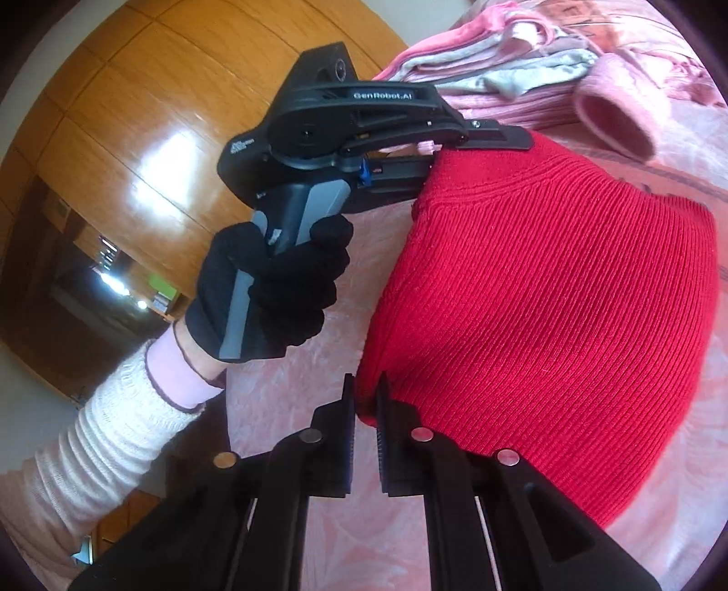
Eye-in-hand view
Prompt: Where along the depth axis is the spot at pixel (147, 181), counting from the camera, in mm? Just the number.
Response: 1054

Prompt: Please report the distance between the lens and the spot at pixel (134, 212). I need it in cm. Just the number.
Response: 108.2

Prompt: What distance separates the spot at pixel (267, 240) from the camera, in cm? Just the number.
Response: 13.8

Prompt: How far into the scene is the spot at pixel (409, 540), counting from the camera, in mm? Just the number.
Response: 157

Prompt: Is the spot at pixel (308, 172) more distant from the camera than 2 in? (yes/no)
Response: yes

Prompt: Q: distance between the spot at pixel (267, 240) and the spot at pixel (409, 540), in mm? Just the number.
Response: 230

